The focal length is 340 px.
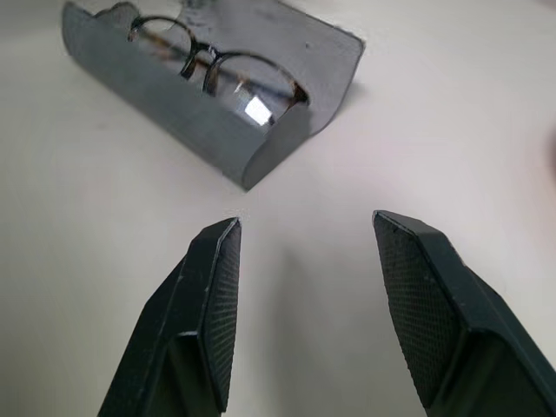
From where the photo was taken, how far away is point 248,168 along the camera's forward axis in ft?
0.553

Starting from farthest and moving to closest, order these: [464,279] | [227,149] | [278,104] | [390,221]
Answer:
[278,104] > [227,149] > [390,221] > [464,279]

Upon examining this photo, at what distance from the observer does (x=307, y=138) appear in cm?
21.1

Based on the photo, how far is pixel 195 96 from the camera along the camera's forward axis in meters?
0.177

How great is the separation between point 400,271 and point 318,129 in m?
0.148

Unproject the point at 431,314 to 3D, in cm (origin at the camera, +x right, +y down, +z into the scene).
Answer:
(3.1, 2.1, 6.6)

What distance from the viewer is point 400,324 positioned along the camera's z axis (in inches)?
3.21

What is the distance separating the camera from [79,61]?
211mm

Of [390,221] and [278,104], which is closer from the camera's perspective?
[390,221]

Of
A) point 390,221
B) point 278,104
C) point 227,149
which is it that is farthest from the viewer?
point 278,104

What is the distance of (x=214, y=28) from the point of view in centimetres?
25.8

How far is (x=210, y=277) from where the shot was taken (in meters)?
0.068

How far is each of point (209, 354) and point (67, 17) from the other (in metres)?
0.225

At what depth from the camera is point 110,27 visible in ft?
0.636

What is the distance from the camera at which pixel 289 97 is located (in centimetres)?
22.6

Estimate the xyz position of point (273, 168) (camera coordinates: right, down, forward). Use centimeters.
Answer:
(0.0, -2.2, 19.2)

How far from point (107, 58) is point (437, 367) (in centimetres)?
21.8

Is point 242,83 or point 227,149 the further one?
point 242,83

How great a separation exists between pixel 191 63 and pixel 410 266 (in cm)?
21.2

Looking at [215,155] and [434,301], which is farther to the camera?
[215,155]

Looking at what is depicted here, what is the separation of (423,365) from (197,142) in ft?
0.486

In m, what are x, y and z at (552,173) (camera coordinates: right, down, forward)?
(0.177, -0.022, 0.215)

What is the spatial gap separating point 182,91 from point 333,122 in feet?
0.316
